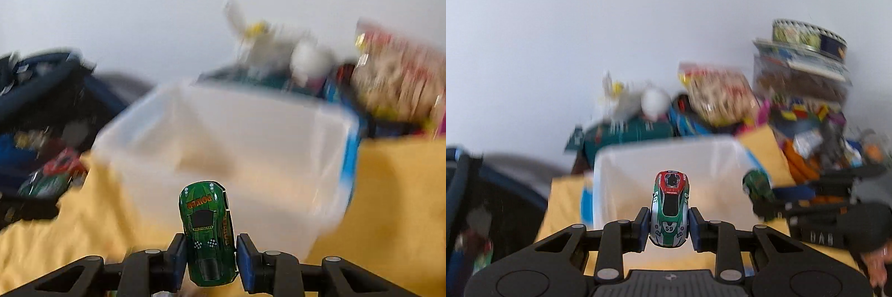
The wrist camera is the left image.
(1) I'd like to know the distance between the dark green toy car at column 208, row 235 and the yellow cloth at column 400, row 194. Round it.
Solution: 34 cm.
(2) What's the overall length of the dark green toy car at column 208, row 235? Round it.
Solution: 5 cm.
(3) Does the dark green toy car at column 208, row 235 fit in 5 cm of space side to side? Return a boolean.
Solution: True
